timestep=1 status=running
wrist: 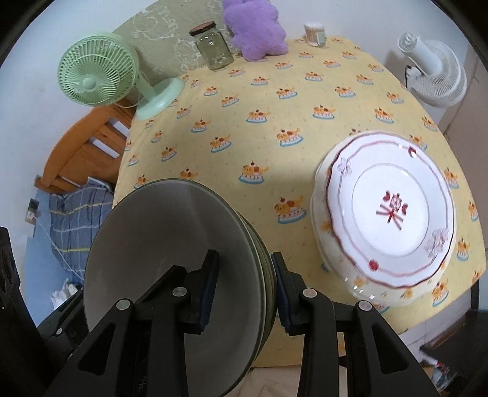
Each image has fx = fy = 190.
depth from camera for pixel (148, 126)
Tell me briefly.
Its depth is about 0.406 m.
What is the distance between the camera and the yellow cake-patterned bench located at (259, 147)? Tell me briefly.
Roughly 0.278 m.
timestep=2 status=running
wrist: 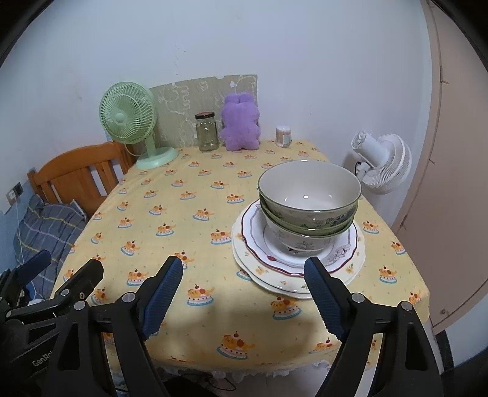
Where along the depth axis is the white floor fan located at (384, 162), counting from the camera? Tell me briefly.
About 0.590 m.
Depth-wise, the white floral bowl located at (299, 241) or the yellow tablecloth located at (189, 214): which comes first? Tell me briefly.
The white floral bowl is closer.
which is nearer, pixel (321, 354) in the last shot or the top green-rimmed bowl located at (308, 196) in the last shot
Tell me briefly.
The closer one is pixel (321, 354) in the last shot.
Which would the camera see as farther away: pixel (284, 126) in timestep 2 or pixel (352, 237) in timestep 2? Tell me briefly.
I think pixel (284, 126) in timestep 2.
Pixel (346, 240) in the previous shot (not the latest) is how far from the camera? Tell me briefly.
0.156 m from the camera.
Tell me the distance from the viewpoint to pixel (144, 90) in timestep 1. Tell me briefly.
Close to 0.396 m.
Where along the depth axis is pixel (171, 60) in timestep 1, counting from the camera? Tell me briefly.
Looks like 0.417 m.
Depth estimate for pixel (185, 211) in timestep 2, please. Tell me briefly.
Pixel (185, 211) in timestep 2 sits about 0.391 m away.
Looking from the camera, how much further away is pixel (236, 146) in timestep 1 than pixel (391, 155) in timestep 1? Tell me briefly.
Pixel (236, 146) in timestep 1 is 0.121 m farther back.
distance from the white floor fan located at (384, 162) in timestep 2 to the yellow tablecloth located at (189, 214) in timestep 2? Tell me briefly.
Roughly 0.750 m in a straight line.
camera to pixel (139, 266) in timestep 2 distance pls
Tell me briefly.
0.278 m.
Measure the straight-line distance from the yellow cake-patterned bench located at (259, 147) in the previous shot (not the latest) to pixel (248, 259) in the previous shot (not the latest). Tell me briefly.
Roughly 0.236 m in a straight line.
